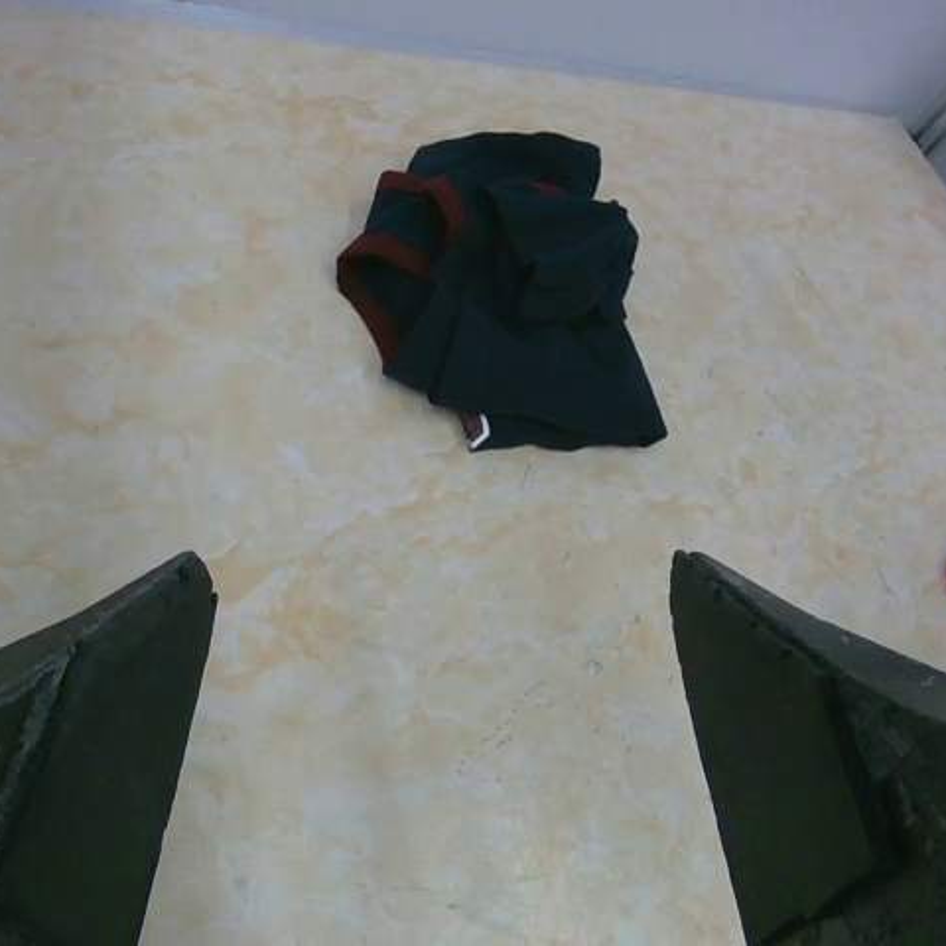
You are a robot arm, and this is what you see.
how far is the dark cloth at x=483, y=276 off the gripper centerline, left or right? 23 millimetres right, more or less.
